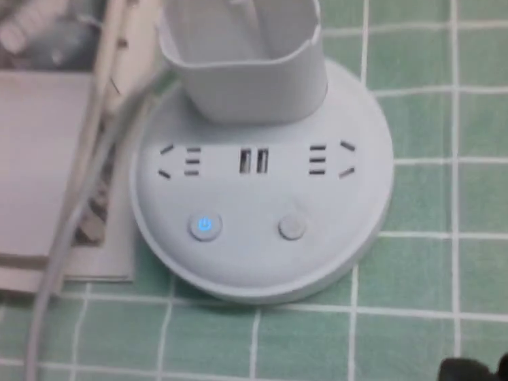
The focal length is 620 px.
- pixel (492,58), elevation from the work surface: 0 inches
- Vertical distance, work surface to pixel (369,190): 1 inch
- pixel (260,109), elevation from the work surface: 2 inches
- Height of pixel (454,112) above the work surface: 0 inches
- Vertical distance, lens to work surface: 12 inches
